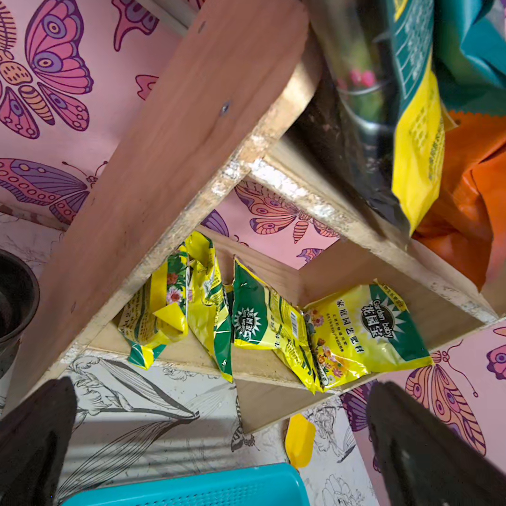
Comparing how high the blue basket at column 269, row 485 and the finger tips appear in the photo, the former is lower.
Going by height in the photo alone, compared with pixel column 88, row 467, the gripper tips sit higher.
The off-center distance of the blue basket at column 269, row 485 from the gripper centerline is 64 mm to the right.
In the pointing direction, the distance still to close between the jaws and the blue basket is 166 mm.
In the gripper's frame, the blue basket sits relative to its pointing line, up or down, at 406 mm down.
